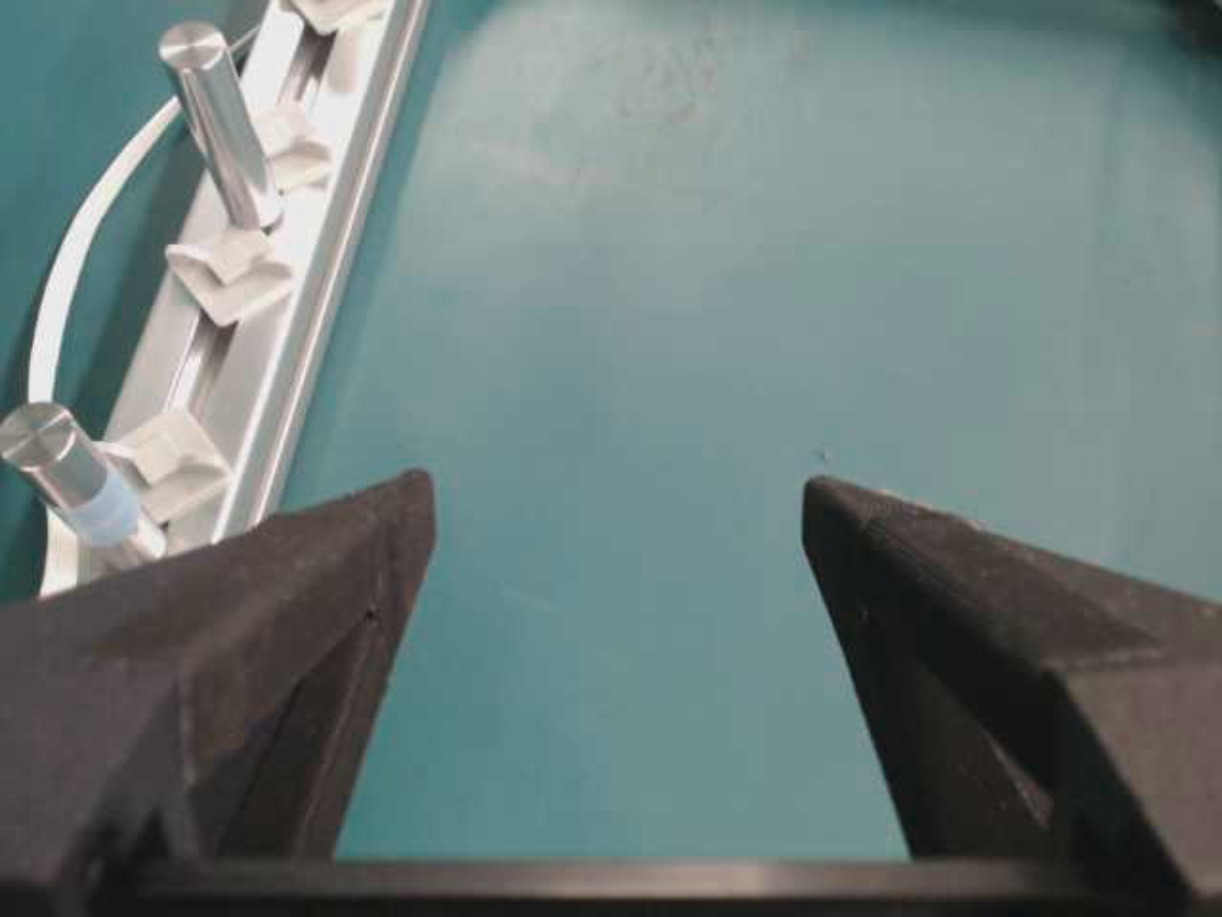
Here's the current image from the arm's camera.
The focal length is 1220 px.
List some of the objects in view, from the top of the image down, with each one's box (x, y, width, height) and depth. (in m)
aluminum rail: [46, 0, 384, 588]; 0.250 m
silver metal rod: [158, 23, 125, 206]; 0.221 m
white cable: [27, 27, 231, 567]; 0.282 m
white plastic clip: [254, 103, 78, 90]; 0.274 m
white plastic clip: [166, 227, 126, 100]; 0.257 m
silver metal rod: [0, 403, 166, 166]; 0.188 m
white plastic clip: [103, 409, 128, 116]; 0.237 m

